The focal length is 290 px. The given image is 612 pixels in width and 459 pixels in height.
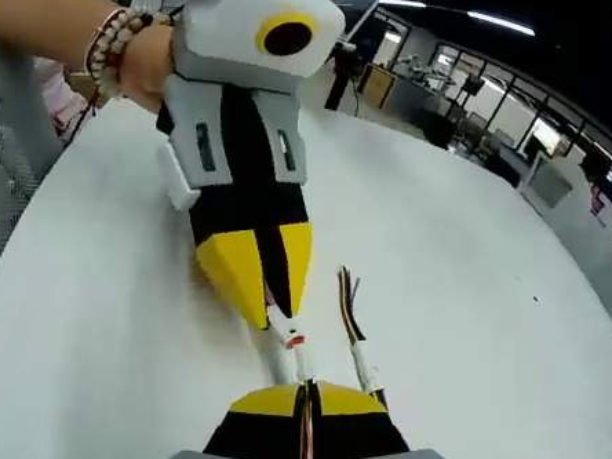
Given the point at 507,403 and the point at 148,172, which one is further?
the point at 148,172

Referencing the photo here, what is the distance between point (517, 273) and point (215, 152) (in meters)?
0.447

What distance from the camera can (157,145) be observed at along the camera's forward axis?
0.285 meters

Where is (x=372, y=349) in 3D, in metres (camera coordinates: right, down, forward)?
(0.046, 0.081, 0.182)

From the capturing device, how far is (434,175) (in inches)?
20.79

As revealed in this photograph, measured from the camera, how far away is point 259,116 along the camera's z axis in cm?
15.3

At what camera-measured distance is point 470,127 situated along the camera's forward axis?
4318mm

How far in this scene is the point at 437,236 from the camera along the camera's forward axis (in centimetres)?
33.7

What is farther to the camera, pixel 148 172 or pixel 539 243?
pixel 539 243

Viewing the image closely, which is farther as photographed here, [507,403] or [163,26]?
[507,403]

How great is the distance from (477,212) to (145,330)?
0.535 metres

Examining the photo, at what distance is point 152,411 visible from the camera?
10.7 cm

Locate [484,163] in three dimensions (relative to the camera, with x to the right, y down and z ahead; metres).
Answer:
(2.784, -1.097, 3.876)

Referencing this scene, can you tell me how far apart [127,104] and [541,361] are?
0.655m

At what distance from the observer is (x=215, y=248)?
12.1 cm

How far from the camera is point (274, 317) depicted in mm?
138

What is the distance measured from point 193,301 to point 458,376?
0.204 metres

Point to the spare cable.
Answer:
[360,352]
